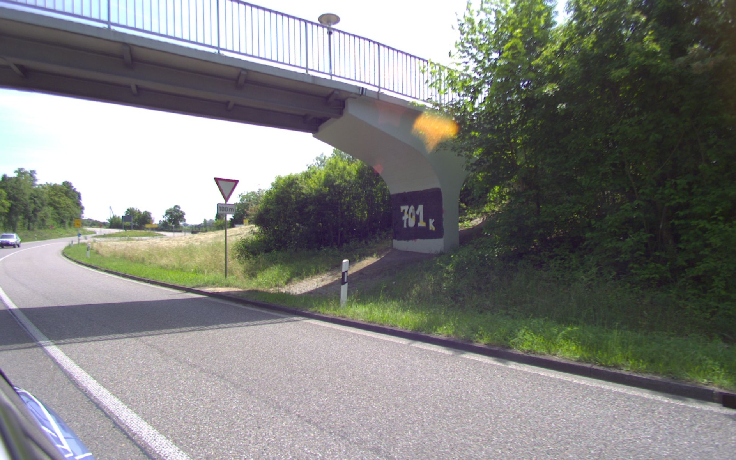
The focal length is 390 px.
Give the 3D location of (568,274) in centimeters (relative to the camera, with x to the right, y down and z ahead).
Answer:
(418, 90, 822)

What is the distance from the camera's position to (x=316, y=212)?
49.3 feet

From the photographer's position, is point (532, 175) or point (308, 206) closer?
point (532, 175)

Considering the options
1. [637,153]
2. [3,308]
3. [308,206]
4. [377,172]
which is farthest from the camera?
[308,206]

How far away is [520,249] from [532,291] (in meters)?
2.20

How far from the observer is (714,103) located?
6.14 meters

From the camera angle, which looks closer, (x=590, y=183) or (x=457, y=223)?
(x=590, y=183)

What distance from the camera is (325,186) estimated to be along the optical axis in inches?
594

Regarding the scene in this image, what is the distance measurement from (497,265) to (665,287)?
313 cm

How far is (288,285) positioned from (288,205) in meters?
4.07

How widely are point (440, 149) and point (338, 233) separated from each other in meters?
6.00

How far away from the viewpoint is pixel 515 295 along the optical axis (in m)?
7.91

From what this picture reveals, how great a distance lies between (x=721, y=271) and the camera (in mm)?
6793

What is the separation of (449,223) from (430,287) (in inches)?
135

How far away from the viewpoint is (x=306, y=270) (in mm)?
13290

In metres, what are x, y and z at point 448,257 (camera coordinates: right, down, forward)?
(2.24, 0.73, 10.93)

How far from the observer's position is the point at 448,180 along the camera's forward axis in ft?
37.9

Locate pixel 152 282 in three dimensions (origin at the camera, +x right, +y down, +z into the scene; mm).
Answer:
(-7113, 1675, 12689)

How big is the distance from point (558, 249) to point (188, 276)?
38.9 ft

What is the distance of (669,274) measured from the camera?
7060mm

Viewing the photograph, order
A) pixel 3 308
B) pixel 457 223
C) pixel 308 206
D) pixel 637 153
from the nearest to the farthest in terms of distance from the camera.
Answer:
pixel 637 153
pixel 3 308
pixel 457 223
pixel 308 206

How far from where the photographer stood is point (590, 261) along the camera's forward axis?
820cm

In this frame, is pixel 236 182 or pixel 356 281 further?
pixel 236 182
